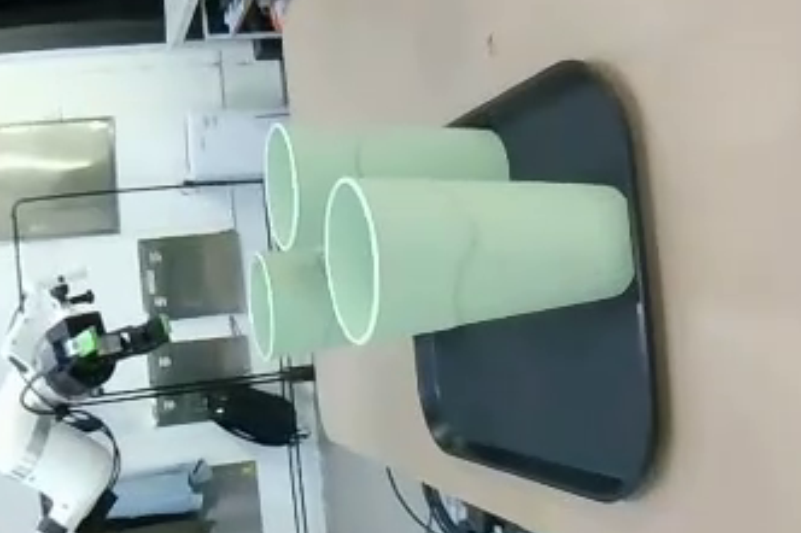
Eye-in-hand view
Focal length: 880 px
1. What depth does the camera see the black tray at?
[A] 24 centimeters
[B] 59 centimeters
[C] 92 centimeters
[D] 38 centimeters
B
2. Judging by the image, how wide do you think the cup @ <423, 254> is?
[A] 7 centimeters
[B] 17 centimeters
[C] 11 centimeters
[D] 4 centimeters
A
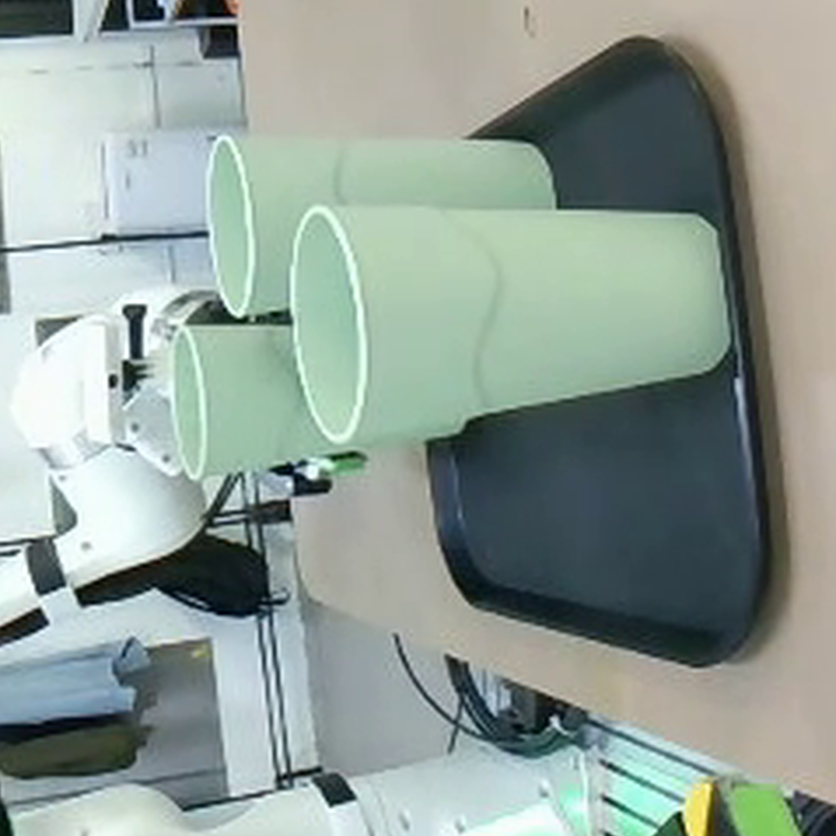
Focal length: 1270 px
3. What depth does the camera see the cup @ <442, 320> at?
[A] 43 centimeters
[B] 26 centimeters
A
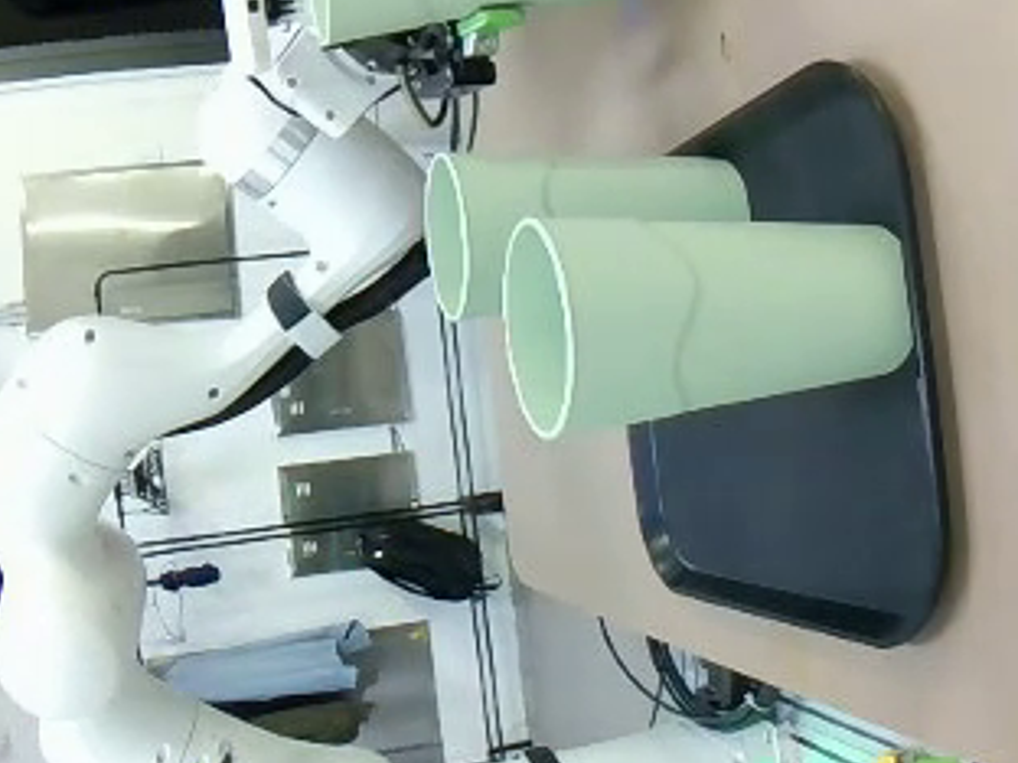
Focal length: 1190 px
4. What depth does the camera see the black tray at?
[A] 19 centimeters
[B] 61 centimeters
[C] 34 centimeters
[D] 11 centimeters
B
